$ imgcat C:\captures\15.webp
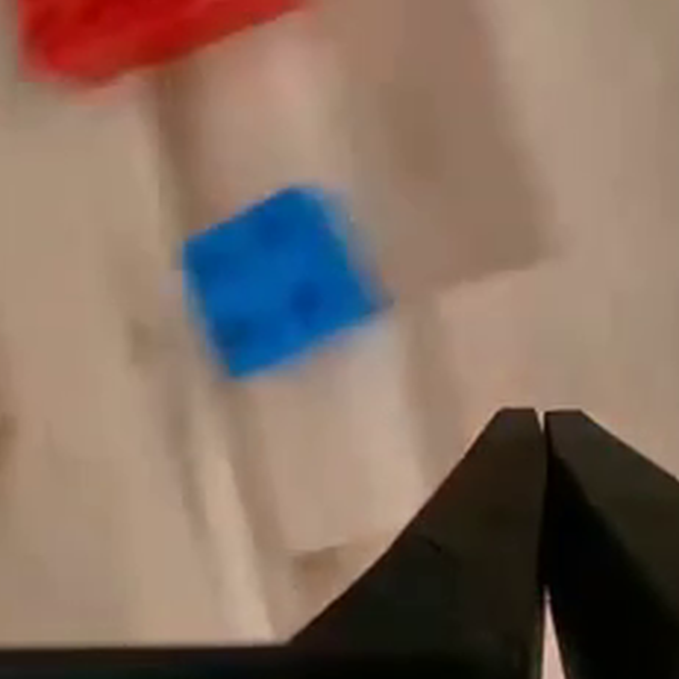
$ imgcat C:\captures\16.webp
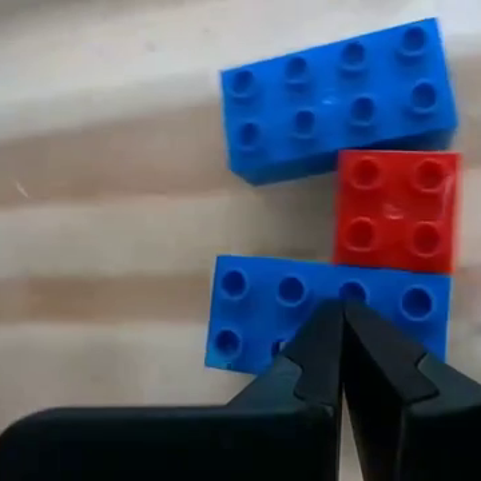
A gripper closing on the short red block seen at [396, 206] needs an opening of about 0.033 m.
